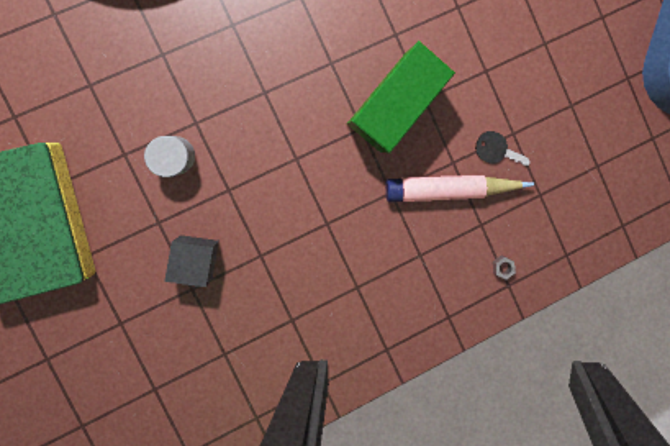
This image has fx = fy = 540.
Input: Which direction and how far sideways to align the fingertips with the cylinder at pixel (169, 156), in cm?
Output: left: 17.0
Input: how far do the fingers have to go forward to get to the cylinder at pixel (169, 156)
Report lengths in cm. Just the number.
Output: 25.6
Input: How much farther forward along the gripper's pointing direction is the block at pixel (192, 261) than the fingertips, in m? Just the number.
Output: 0.232
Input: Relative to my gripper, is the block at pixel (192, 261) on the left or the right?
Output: left
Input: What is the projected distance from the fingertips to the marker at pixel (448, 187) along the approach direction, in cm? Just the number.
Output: 28.6
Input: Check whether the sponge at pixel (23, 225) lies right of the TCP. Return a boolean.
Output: false
